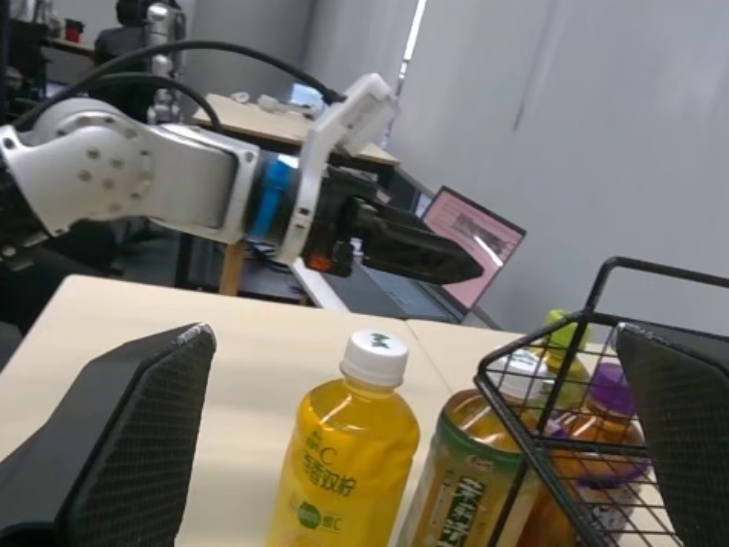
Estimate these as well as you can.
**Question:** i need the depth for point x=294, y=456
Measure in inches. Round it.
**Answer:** 12 in

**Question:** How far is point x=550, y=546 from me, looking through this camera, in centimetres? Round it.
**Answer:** 33 cm

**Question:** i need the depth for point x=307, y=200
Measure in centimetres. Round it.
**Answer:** 34 cm

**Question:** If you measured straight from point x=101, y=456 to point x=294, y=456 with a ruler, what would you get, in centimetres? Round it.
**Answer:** 25 cm

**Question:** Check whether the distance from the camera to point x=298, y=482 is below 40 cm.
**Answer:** yes

